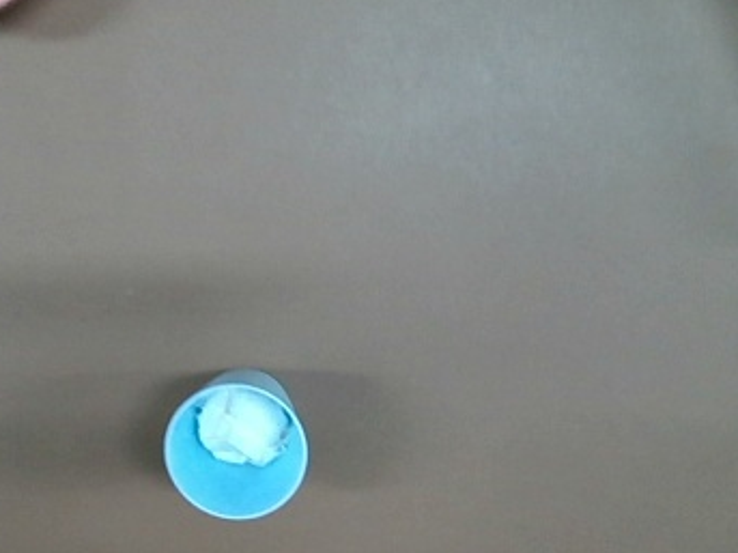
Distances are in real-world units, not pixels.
The vector from point (558, 304) to point (65, 41) has a length of 328 mm.
The vector from point (140, 123) to point (388, 57) has a length of 147 mm.
The vector from point (523, 147) to point (528, 136) has a length of 6 mm.
From the lens, point (69, 13) is about 476 mm away.
Along the camera's viewing axis, point (140, 123) is 486 mm out.
